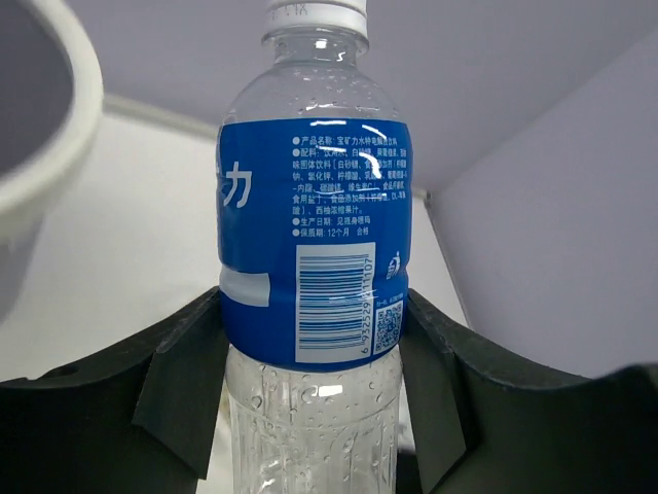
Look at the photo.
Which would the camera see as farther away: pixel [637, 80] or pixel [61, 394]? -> pixel [637, 80]
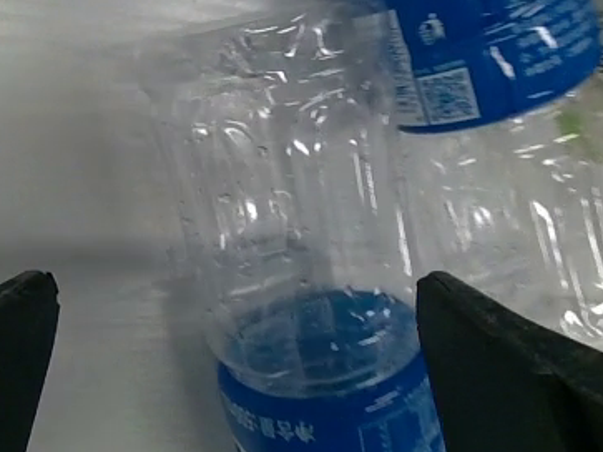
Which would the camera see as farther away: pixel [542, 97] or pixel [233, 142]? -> pixel [233, 142]
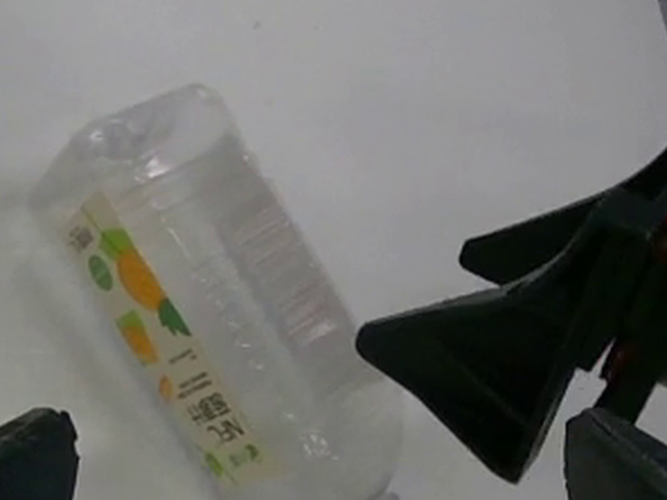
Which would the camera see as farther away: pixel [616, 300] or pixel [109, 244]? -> pixel [109, 244]
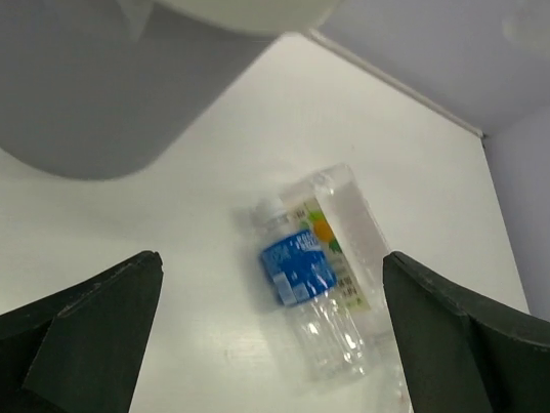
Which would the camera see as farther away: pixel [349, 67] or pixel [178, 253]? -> pixel [349, 67]
